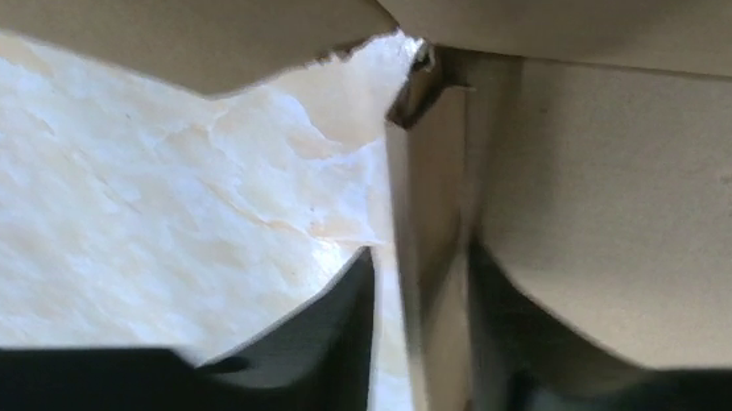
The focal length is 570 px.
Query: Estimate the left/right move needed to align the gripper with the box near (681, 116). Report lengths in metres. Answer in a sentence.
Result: Compared with the fingertips, the box near (681, 116) sits off to the side by 0.050 m to the right.
